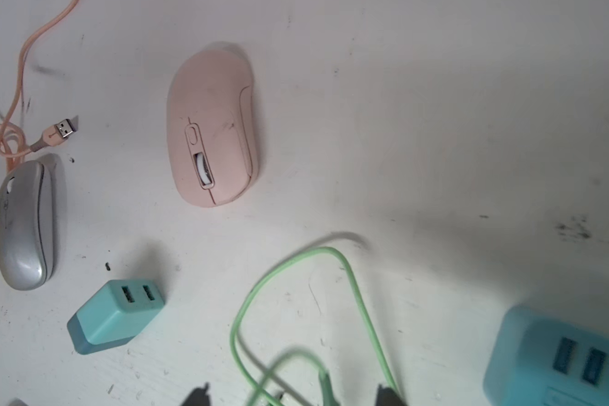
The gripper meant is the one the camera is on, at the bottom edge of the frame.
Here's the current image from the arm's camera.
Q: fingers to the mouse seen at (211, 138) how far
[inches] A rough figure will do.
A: 6 inches
